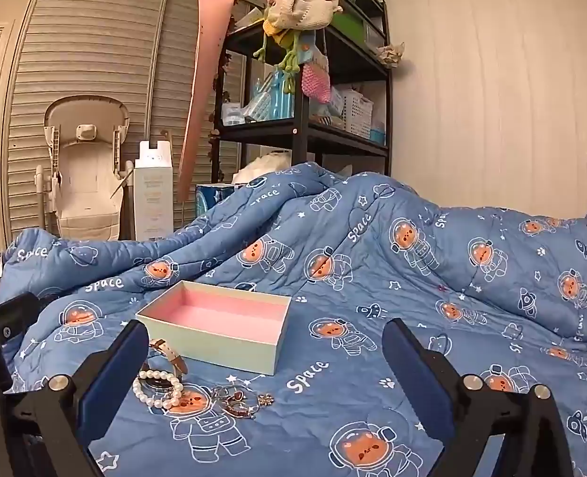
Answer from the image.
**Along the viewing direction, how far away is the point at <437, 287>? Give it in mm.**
Somewhere near 575mm.

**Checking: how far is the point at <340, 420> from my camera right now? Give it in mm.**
Approximately 272mm.

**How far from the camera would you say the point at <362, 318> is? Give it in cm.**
Approximately 50.7cm.

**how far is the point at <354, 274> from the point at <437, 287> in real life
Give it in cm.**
19.1cm or so.

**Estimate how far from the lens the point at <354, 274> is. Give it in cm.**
The camera is 60.5cm from the point at <354, 274>.

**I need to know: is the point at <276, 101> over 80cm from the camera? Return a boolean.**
true

